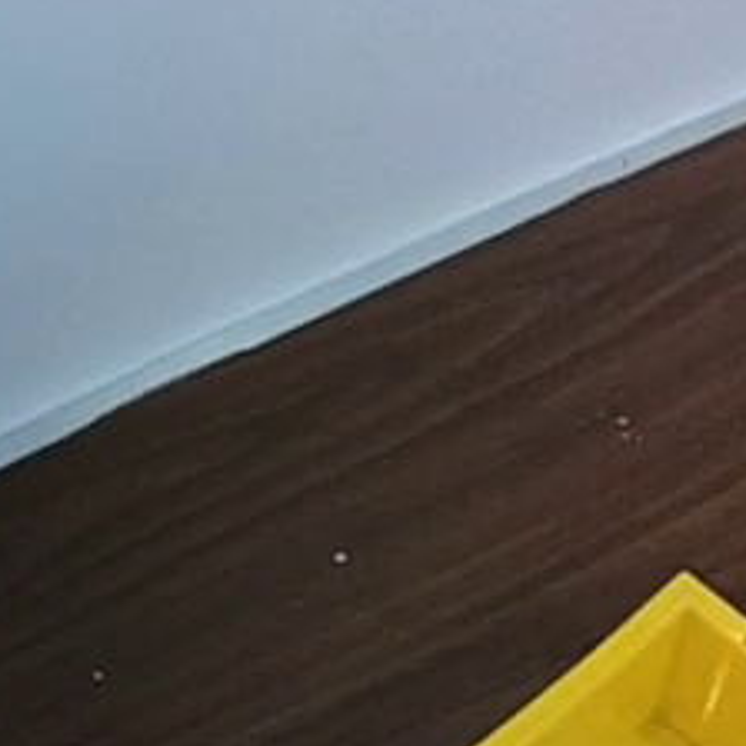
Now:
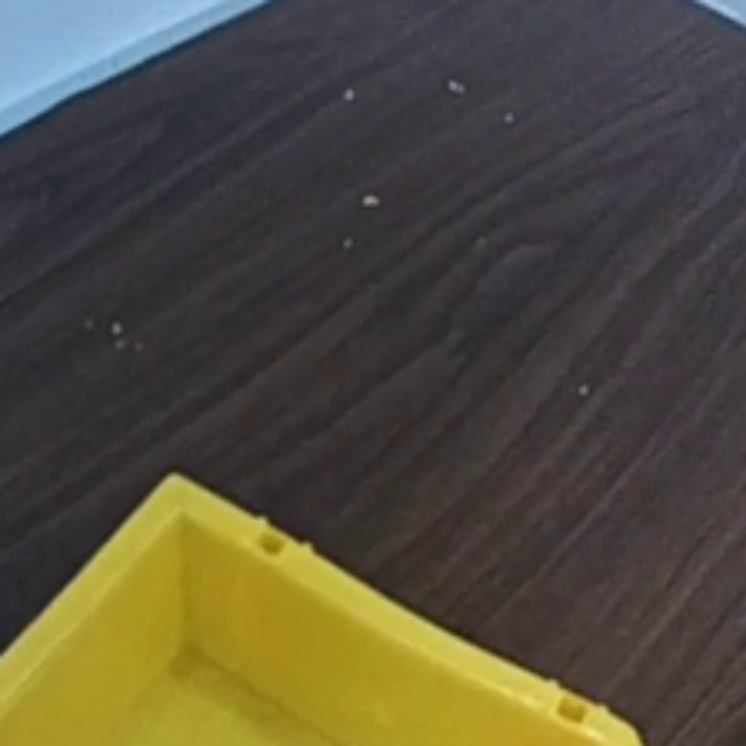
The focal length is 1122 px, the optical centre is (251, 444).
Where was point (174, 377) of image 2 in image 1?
[669, 473]
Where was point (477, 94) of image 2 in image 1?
out of view
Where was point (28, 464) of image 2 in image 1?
[537, 532]
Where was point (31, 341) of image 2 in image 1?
[547, 421]
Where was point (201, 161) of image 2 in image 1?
[702, 270]
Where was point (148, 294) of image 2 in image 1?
[651, 392]
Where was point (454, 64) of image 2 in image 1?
out of view
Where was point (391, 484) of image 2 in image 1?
out of view
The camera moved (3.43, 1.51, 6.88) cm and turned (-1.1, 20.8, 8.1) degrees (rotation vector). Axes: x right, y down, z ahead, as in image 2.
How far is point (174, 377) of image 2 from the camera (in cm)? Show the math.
Match in image 1: (669, 473)
Lens distortion: too large to triangulate
Estimated depth ≈ 43.0 cm
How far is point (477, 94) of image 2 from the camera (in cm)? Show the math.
Match in image 1: out of view, so can't triangulate
Estimated depth ≈ 56.0 cm
